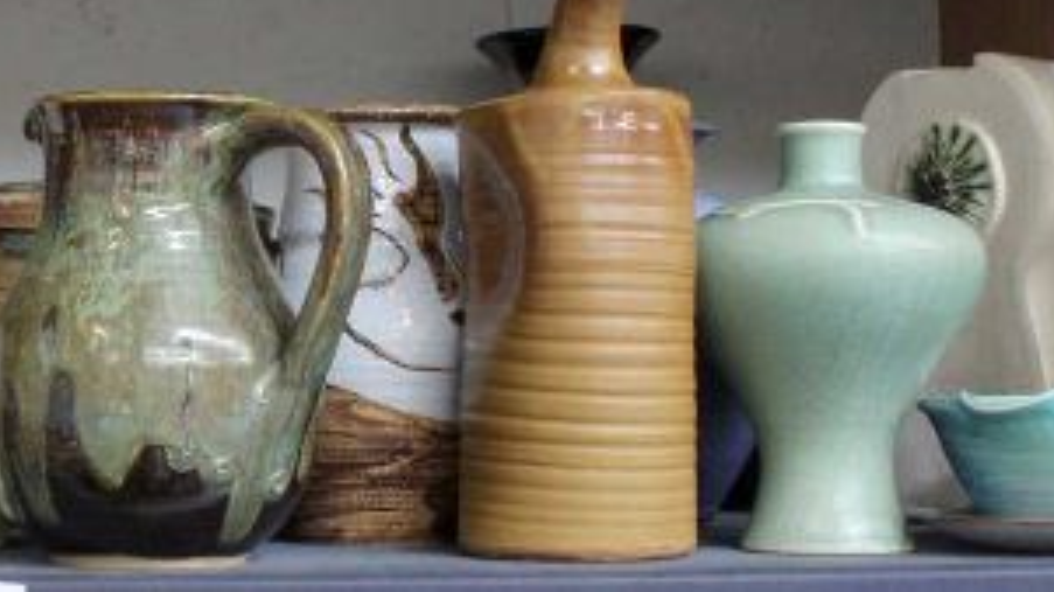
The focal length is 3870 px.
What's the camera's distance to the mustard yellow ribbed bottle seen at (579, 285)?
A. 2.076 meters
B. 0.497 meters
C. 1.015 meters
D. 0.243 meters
A

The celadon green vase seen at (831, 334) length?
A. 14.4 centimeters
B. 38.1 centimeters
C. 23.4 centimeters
C

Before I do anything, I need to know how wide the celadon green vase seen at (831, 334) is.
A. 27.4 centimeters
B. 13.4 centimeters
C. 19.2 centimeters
B

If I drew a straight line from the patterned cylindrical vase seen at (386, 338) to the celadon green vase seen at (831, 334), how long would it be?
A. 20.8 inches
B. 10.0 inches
B

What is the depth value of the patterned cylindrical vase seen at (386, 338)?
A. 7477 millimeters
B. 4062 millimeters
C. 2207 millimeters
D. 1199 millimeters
C

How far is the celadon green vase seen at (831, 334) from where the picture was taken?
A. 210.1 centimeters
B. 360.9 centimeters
A

